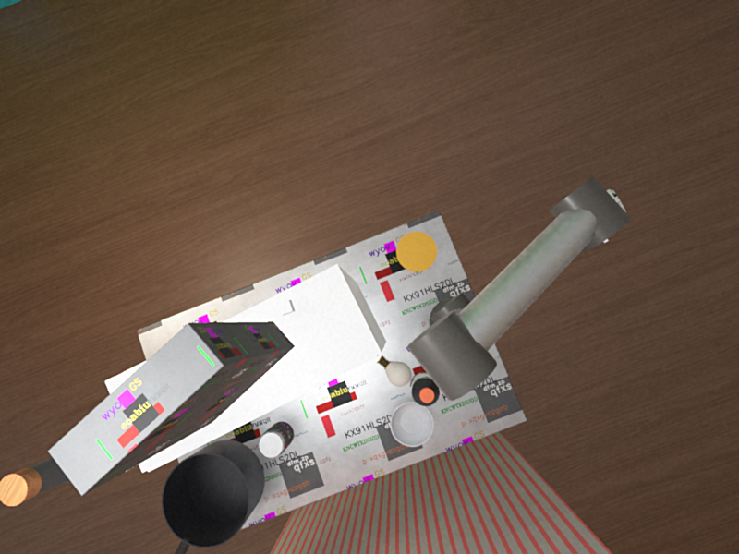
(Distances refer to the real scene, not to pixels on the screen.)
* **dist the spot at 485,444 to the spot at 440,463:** 18.2 centimetres
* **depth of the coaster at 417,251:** 107.9 centimetres
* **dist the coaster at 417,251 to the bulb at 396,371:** 30.0 centimetres
